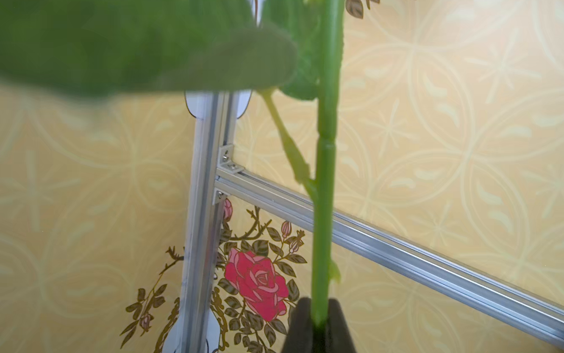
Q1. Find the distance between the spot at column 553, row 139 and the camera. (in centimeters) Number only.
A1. 26.1

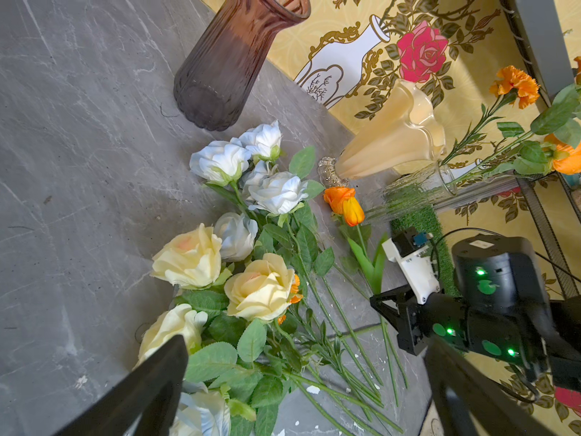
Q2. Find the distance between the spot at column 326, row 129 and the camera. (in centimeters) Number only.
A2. 62.6

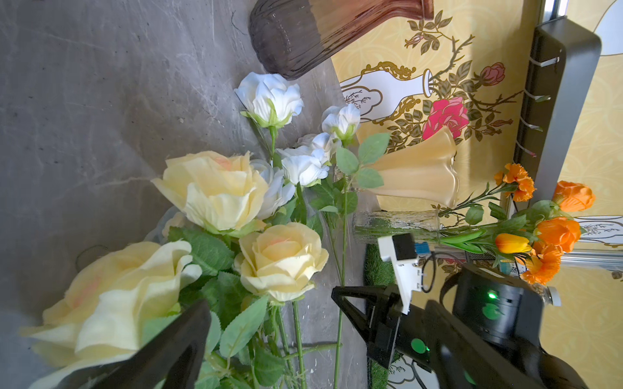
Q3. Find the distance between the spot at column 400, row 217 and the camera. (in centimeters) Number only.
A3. 52.3

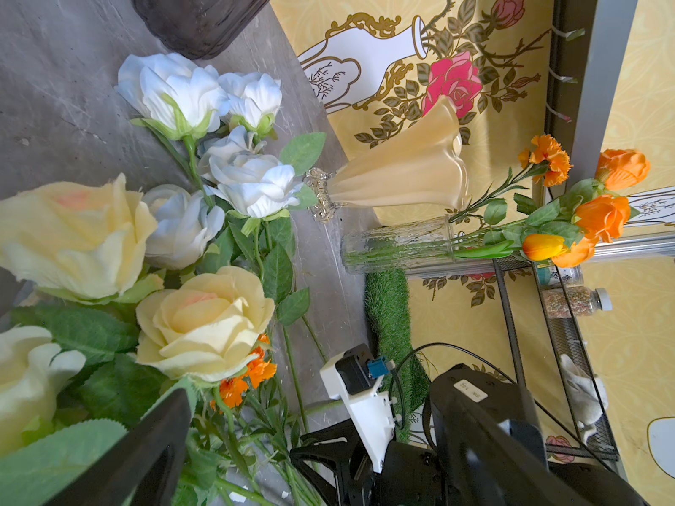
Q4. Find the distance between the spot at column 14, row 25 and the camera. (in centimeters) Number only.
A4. 15.9

